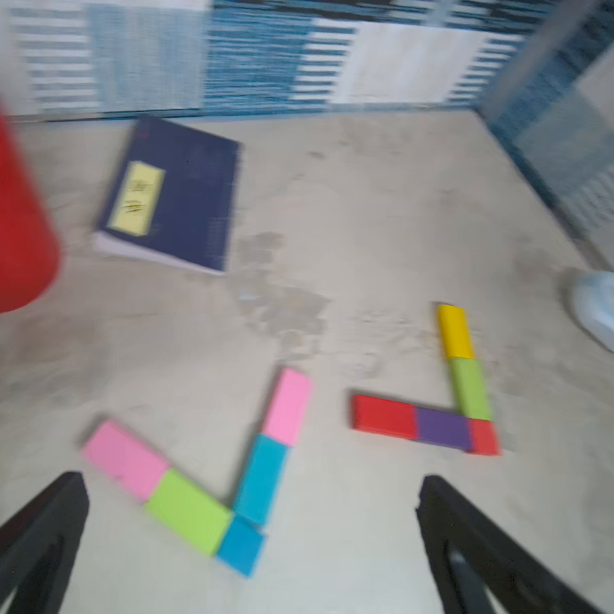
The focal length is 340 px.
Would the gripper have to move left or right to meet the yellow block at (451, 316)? right
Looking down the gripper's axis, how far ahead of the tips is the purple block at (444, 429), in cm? ~18 cm
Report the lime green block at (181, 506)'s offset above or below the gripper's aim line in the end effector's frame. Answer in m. 0.15 m down
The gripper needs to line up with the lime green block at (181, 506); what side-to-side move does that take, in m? 0.06 m to the left
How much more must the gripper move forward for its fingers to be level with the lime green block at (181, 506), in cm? ~10 cm
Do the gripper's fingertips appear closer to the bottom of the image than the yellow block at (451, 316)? yes
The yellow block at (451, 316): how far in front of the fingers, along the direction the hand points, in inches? ~11 in
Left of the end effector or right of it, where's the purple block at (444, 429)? right
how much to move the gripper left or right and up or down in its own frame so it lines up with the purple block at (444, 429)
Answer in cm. 18 cm to the right and 17 cm down
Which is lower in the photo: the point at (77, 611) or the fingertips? the point at (77, 611)
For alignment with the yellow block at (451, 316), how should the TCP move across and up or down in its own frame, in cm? 23 cm to the right and 11 cm down
